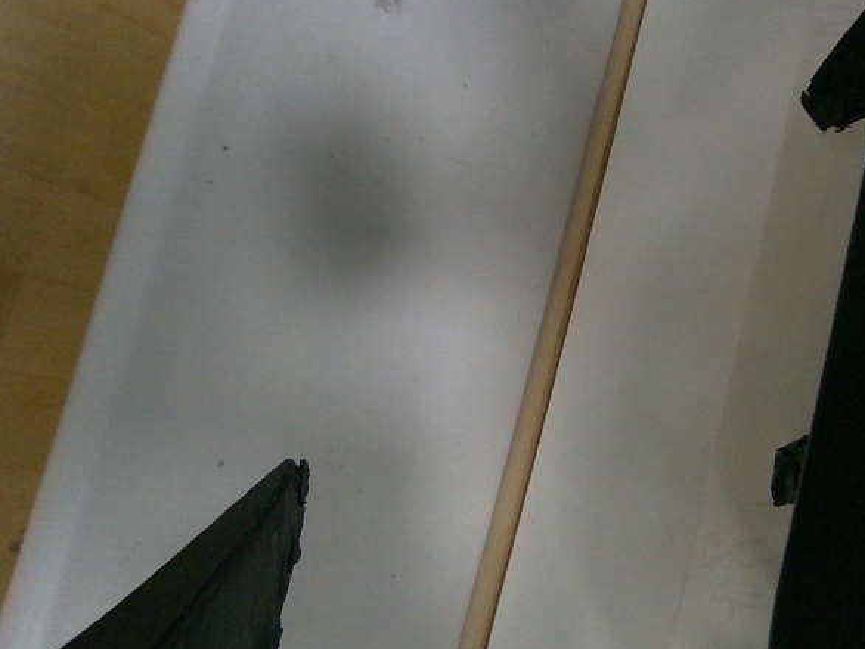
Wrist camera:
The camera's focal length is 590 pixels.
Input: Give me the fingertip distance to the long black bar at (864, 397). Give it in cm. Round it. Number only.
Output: 5
